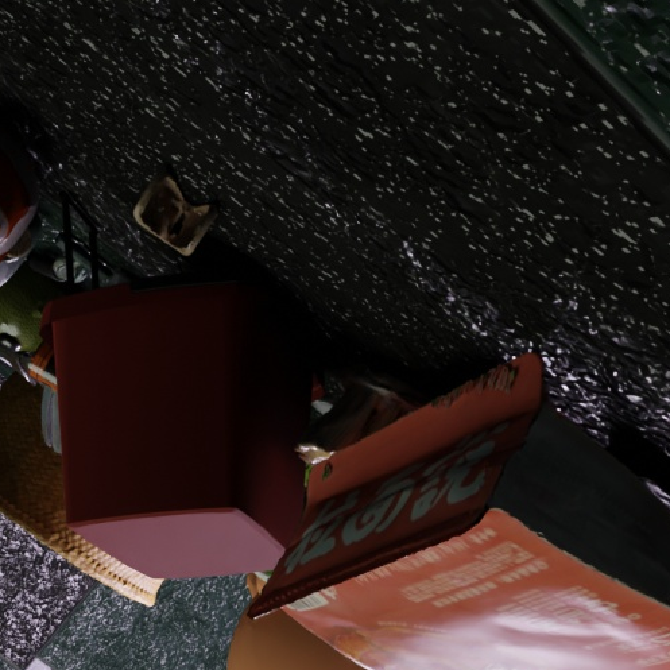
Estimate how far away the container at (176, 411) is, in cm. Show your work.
Endpoints: (184, 281), (184, 577)
Real span ≈ 15.2 cm
Span in pixels = 577 − 281 = 296 px
Focal length ≈ 1240 px
Depth = focal length × real span ÷ span in pixels = 1240 × 15.2 ÷ 296 = 63.7 cm
